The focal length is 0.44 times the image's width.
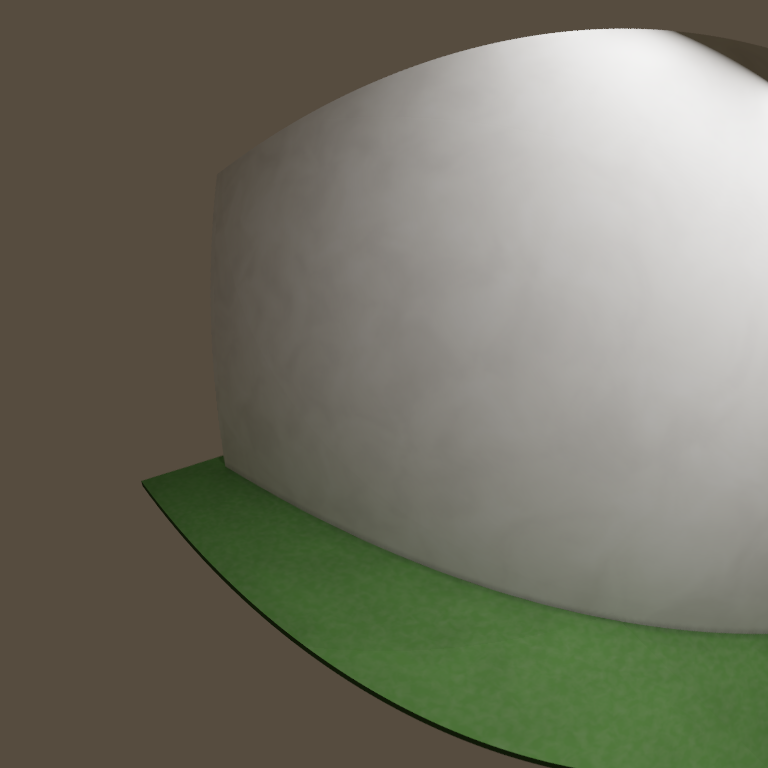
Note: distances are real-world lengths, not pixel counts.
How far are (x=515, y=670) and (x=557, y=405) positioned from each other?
3.401ft

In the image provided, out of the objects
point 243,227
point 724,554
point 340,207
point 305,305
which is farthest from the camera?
point 243,227

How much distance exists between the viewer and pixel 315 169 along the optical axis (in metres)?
1.609

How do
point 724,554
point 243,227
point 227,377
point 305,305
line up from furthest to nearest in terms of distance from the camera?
1. point 227,377
2. point 243,227
3. point 305,305
4. point 724,554

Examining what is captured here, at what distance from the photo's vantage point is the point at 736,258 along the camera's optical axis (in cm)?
62.8

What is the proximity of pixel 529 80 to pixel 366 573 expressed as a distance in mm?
2376

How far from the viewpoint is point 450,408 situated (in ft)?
4.526

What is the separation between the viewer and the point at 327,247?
1.638m

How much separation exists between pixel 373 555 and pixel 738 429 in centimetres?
178.4

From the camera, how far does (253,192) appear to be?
1.964m

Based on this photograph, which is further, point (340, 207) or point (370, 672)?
point (340, 207)

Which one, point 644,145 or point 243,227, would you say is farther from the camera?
point 243,227

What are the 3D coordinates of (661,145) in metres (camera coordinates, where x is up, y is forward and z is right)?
(0.833, 0.689, 0.969)

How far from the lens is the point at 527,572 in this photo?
1.256 metres

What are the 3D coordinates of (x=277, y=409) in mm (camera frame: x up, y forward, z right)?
(-162, 2089, -678)

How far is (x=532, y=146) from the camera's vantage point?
97.7cm

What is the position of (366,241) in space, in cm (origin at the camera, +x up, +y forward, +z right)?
(66.5, 149.2, -8.2)

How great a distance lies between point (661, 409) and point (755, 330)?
0.467 m

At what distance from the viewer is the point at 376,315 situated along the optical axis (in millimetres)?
1526

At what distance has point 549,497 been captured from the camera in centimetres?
117.2

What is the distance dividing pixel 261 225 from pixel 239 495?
189.5cm

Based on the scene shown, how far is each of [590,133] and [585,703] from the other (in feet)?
6.706
